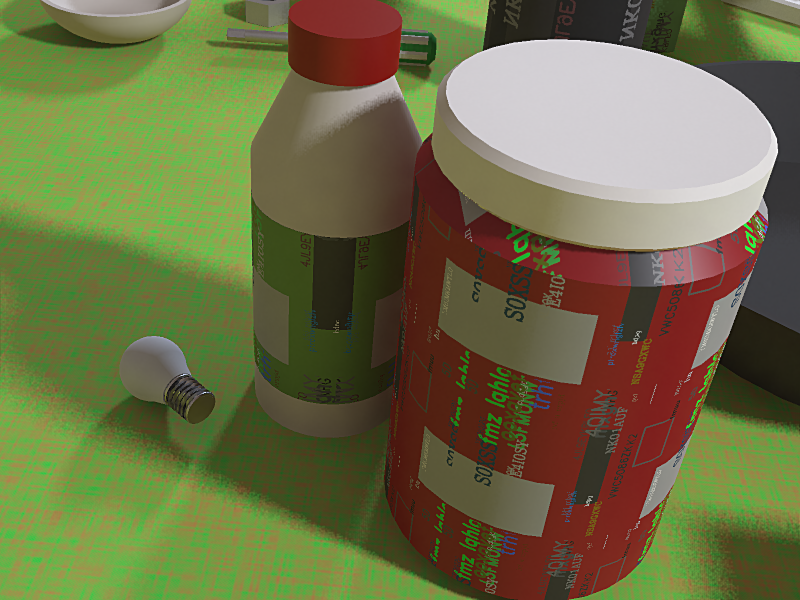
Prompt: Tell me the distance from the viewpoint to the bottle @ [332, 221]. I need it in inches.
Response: roughly 10.5 inches

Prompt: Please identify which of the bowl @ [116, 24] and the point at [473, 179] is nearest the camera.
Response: the point at [473, 179]

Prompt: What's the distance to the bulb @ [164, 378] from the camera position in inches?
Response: roughly 12.2 inches

